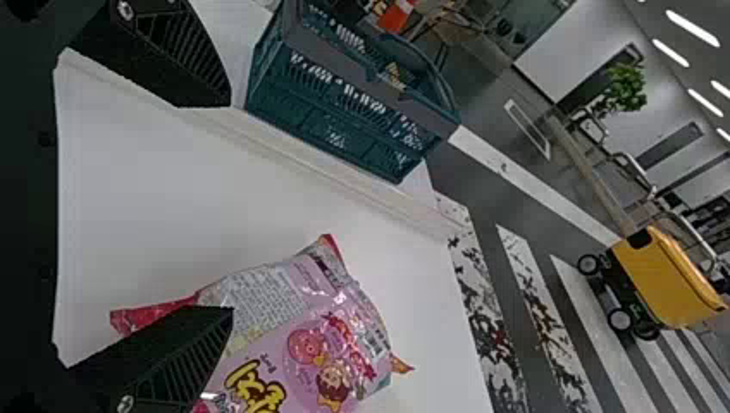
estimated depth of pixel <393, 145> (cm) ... 60
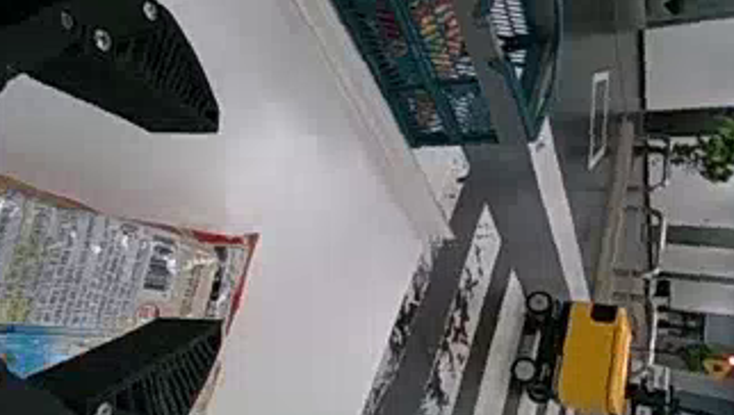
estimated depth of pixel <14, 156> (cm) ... 28
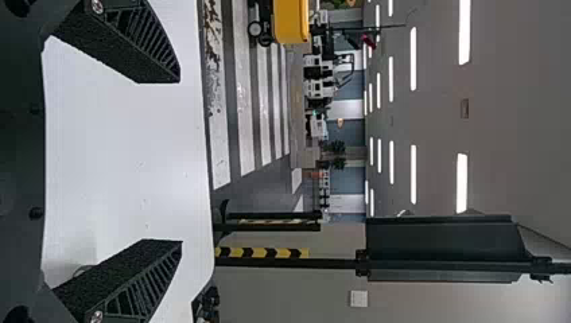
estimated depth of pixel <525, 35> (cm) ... 257
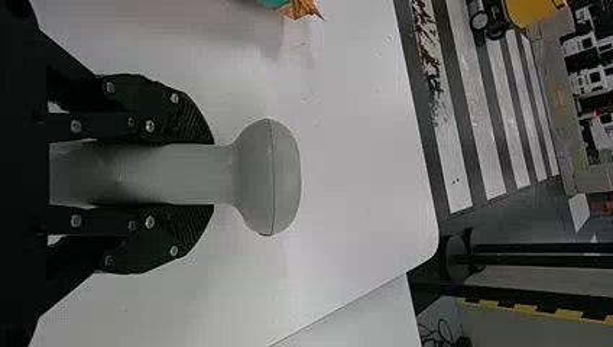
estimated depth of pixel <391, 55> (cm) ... 45
